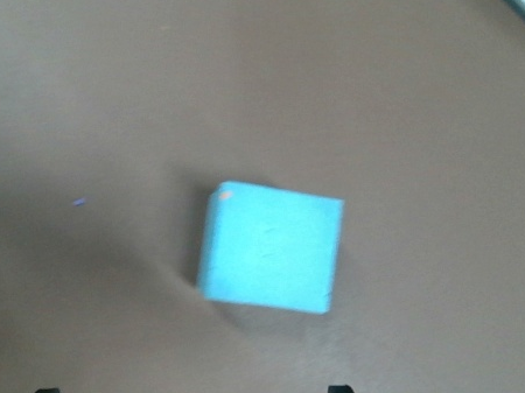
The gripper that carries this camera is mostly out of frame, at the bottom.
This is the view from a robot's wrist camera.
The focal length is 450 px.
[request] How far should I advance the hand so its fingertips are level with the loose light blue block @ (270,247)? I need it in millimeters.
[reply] 66 mm
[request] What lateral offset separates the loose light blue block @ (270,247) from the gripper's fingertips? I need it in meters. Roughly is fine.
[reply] Right 0.03 m
